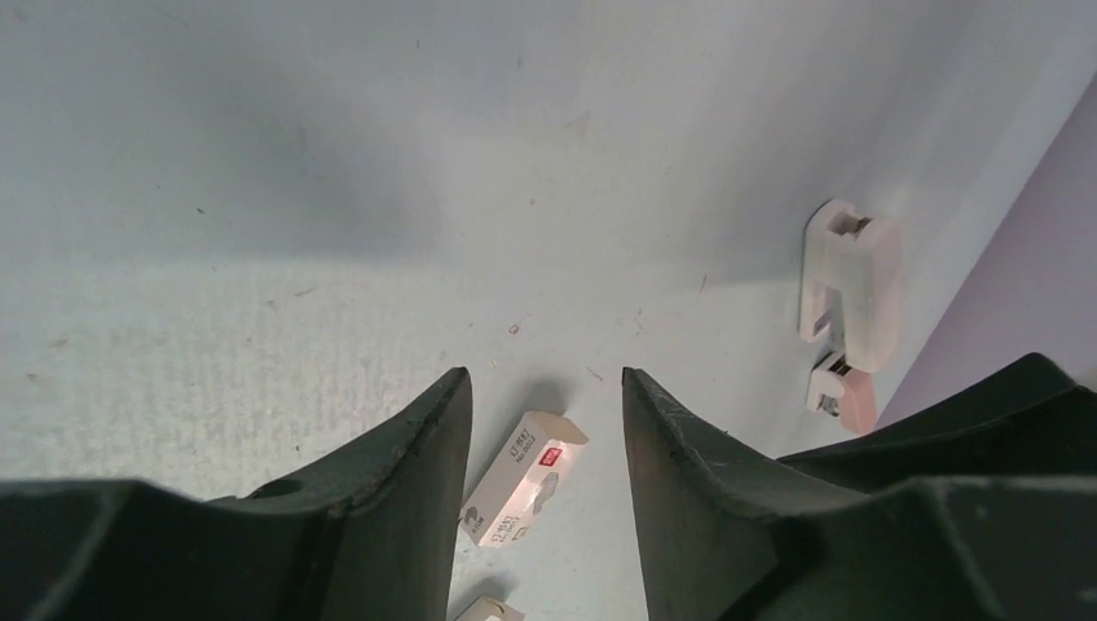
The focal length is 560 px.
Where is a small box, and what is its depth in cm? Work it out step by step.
Location: (518, 480)
Opposite edges: (478, 545), (563, 417)
Span in the image = sqrt((563 - 478)^2 + (545 - 417)^2) = 154 px
Actual span: about 6.2 cm
Depth = focal length * actual span / span in the image = 560 * 6.2 / 154 = 22.5 cm
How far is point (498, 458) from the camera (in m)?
0.22
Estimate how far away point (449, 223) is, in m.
0.15
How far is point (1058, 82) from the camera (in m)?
0.42
